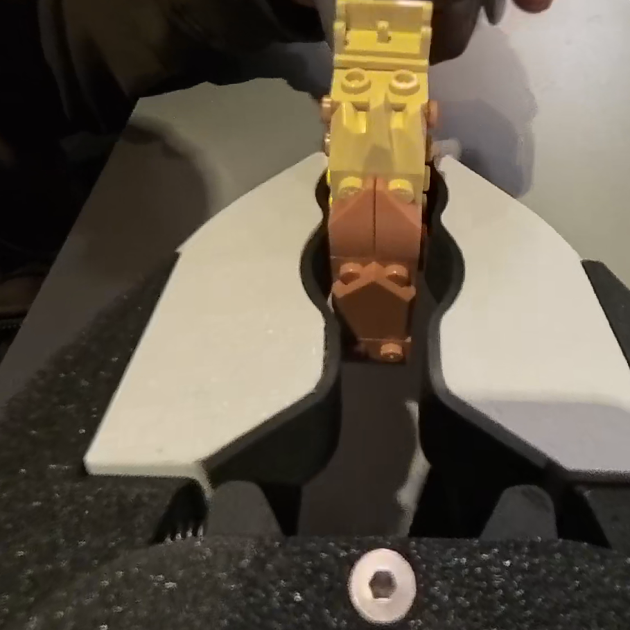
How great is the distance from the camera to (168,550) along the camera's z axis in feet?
0.197

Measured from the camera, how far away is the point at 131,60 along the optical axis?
301 mm

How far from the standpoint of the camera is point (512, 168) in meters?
0.214

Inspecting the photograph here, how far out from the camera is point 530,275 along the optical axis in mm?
89

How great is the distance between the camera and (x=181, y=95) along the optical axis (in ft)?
1.046

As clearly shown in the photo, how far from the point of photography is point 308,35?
255mm

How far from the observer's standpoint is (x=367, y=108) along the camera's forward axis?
0.085 meters

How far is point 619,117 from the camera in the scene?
207 mm
